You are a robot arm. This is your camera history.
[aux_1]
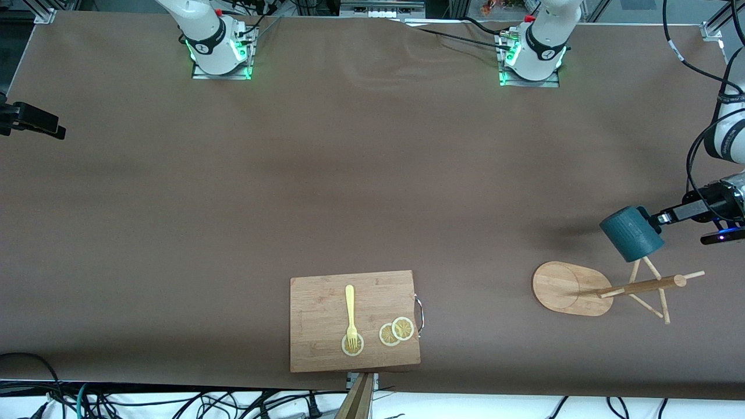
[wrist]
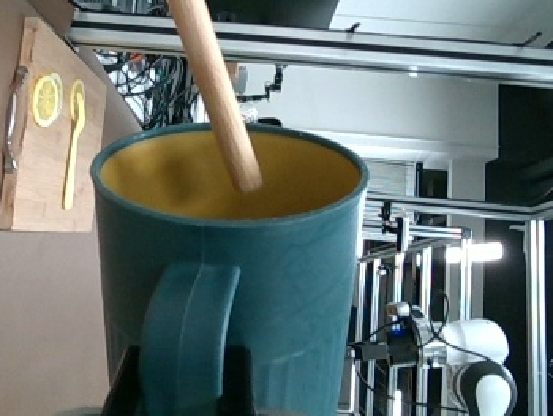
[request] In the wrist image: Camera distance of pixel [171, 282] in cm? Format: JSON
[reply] {"value_cm": 14.1}
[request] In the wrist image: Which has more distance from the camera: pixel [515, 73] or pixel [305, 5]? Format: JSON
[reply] {"value": "pixel [305, 5]"}
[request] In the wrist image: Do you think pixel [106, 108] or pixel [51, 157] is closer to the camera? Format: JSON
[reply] {"value": "pixel [51, 157]"}
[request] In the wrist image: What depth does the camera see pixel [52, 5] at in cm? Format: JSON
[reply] {"value_cm": 70.2}
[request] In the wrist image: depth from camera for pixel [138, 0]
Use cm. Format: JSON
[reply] {"value_cm": 91.1}
